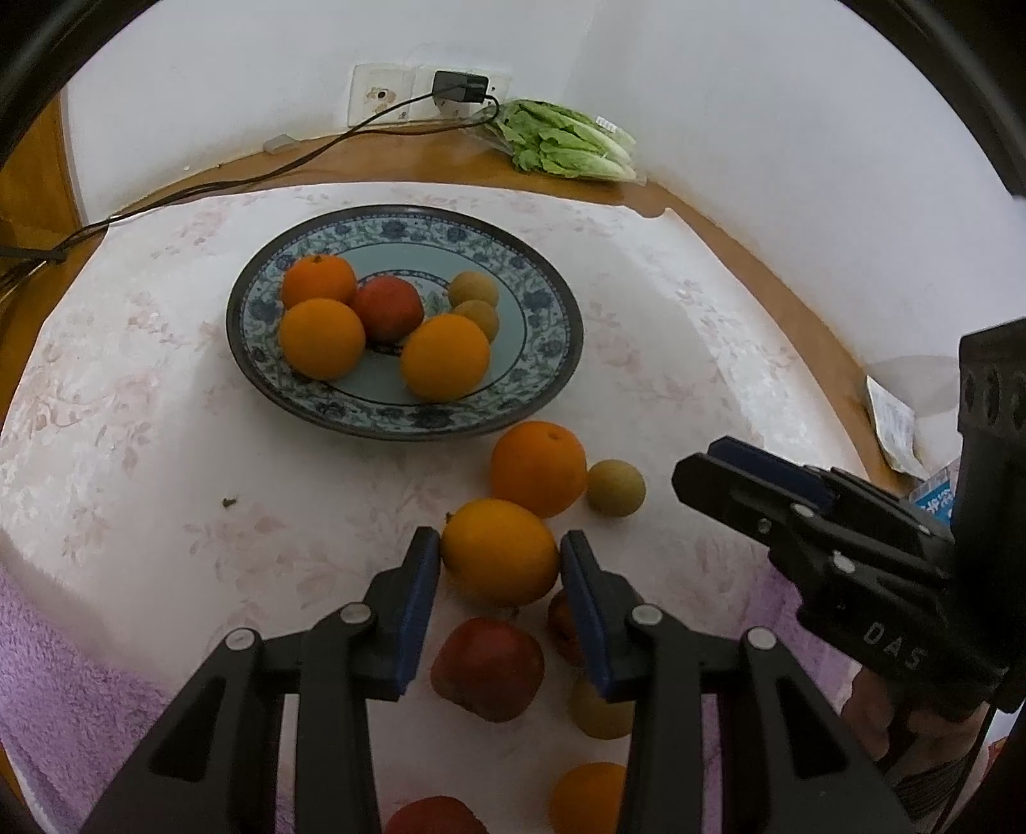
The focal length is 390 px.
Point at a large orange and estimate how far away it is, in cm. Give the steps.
Pixel: (539, 464)
Endpoints: (495, 446), (585, 487)
Size in the image = √((585 − 495)² + (487 − 446)²) = 99 px
Actual size ≈ 3.5 cm
Depth = focal length × actual size / size in the image = 390 × 3.5 / 99 = 13.8 cm
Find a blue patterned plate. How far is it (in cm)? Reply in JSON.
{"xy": [425, 247], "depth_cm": 21.8}
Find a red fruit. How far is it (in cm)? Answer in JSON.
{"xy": [489, 667], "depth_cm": 9.2}
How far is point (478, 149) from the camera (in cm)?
37.6
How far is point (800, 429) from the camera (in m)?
0.24
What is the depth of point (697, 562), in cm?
15.8
